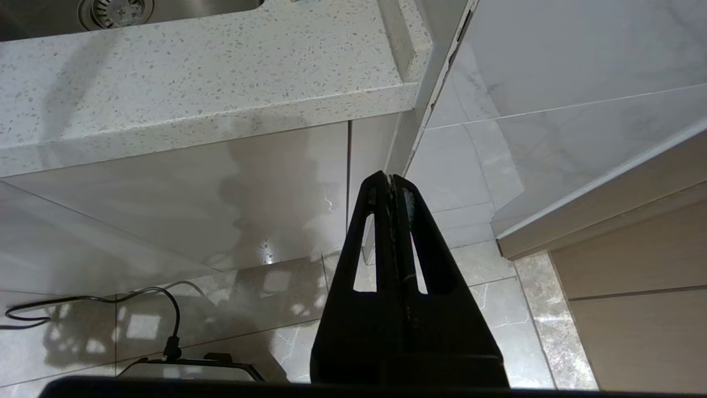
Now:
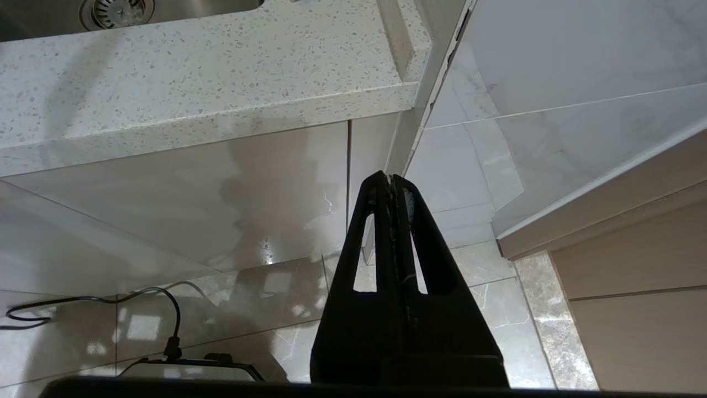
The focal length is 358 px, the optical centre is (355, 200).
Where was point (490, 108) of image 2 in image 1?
[491, 108]
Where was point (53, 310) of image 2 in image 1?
[53, 310]
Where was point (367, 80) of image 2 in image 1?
[367, 80]
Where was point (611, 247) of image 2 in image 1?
[611, 247]
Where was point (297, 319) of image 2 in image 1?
[296, 318]
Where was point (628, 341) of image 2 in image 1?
[628, 341]
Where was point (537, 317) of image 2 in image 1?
[536, 317]
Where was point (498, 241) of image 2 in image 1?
[498, 241]
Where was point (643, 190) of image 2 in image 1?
[643, 191]
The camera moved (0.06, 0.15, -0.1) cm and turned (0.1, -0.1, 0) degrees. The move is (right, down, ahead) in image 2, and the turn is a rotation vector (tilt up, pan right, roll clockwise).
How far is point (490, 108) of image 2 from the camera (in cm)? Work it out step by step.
Match in image 1: (491, 108)
Lens distortion: small
Without the rotation = (491, 108) rotated by (-0.1, 0.1, 0) degrees = (492, 109)
Shift in x = 492 - 490 = 2 px, too small to triangulate
Depth ≈ 30.7 cm
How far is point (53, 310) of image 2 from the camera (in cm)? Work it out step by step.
Match in image 1: (53, 310)
Lens distortion: small
Without the rotation = (53, 310) rotated by (-0.1, 0.1, 0) degrees = (54, 311)
Shift in x = 54 - 53 = 1 px, too small to triangulate
Depth ≈ 99.0 cm
